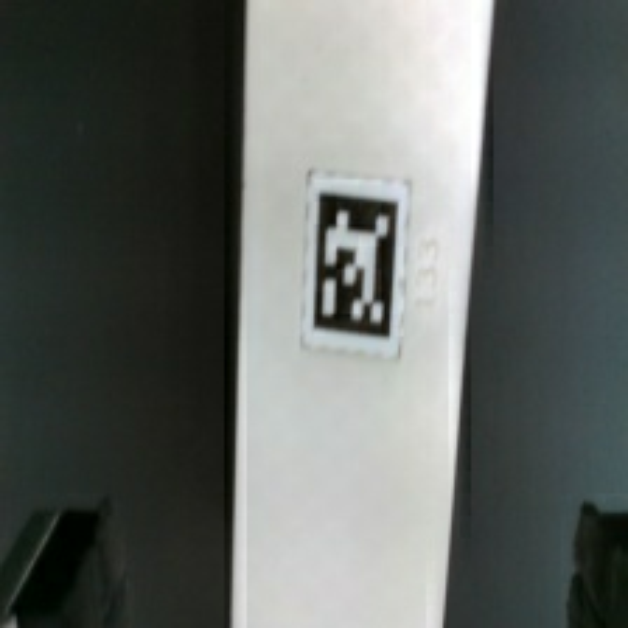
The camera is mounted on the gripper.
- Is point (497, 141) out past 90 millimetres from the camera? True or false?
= true
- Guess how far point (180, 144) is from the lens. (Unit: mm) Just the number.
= 143
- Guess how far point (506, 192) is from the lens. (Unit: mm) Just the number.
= 139
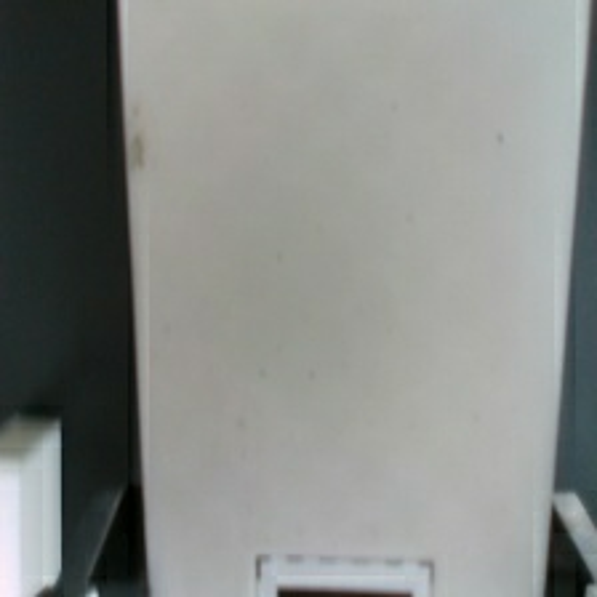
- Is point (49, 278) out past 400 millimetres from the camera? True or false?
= false
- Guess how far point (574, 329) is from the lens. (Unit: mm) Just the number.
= 193
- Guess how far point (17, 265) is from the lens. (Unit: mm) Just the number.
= 183
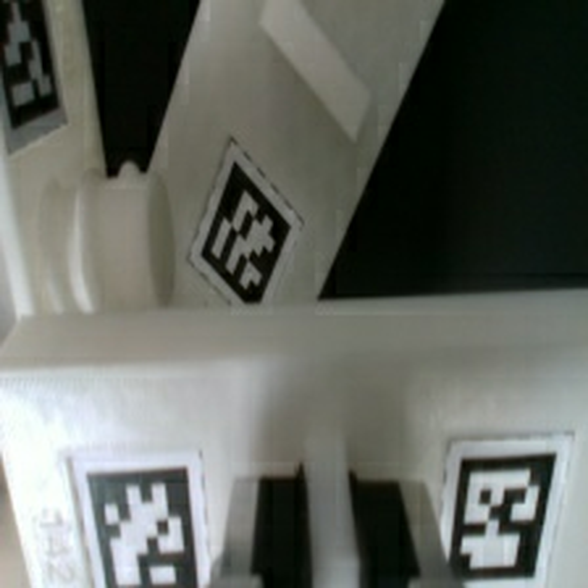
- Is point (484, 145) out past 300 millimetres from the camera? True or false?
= false
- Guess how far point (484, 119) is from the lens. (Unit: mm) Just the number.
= 132
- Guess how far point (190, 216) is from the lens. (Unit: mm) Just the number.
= 126
